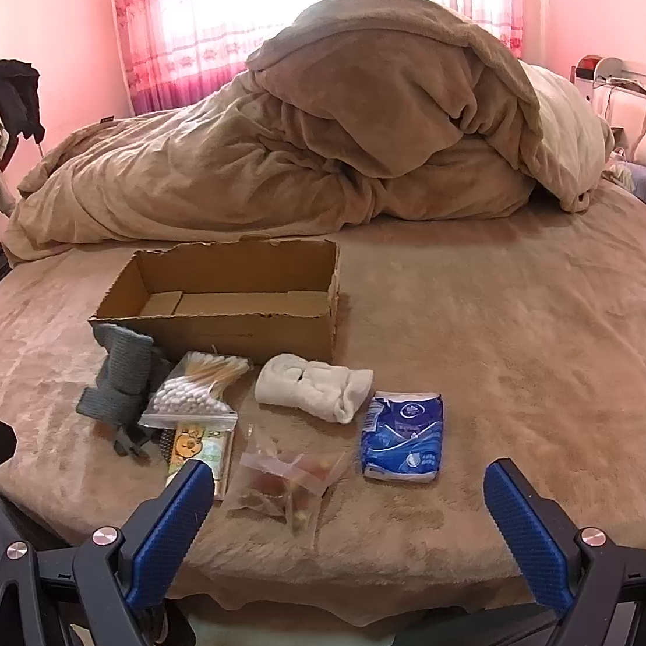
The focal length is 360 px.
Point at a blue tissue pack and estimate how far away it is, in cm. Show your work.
Pixel: (401, 438)
Opposite edges: (361, 435), (442, 439)
Span in the image = sqrt((442 - 361)^2 + (439 - 435)^2) = 81 px
Actual span: about 6.1 cm
Distance from the camera = focal length * actual span / span in the image = 360 * 6.1 / 81 = 27.1 cm
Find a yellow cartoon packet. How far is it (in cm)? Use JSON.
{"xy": [199, 445], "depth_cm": 26.4}
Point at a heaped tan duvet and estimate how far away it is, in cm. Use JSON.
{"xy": [354, 136], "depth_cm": 40.7}
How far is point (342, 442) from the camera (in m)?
0.285
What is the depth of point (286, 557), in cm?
23.9
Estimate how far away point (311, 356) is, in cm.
32.5
